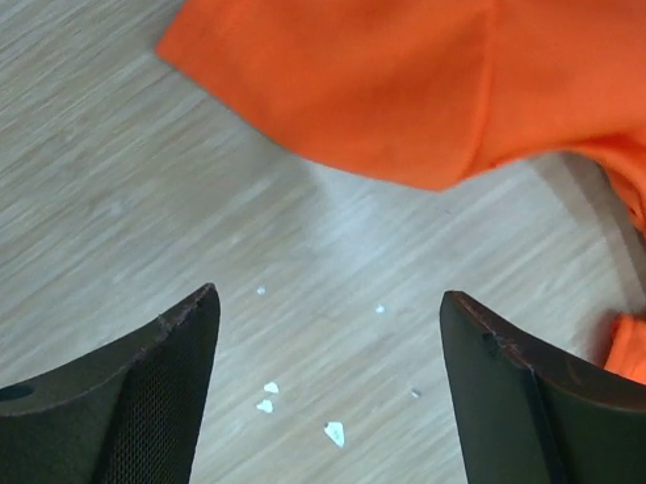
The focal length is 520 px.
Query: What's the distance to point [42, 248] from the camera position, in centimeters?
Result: approximately 21.5 centimeters
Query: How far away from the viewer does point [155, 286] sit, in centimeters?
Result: approximately 22.9 centimeters
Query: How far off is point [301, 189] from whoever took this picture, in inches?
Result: approximately 9.1 inches
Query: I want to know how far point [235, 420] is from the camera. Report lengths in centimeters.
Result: approximately 25.5 centimeters
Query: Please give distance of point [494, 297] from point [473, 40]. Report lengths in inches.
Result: approximately 5.3 inches
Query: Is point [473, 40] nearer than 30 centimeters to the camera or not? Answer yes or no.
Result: yes
